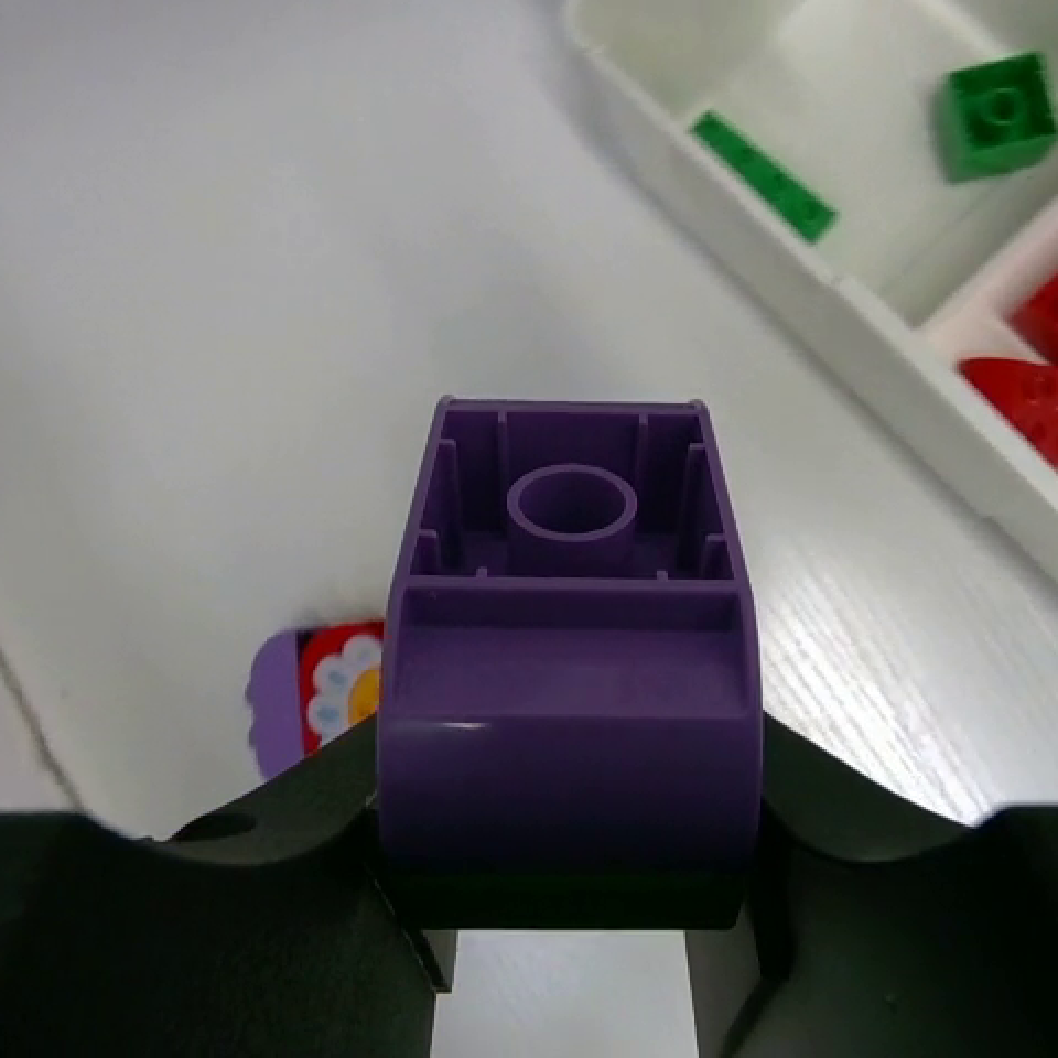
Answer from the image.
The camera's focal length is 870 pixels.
To reach the green brick seen at (997, 115), the purple plastic toy brick seen at (571, 721) would have to move horizontally in the image, toward the right.
the depth move for the green brick seen at (997, 115) to reach the purple plastic toy brick seen at (571, 721), relative to the camera, is closer
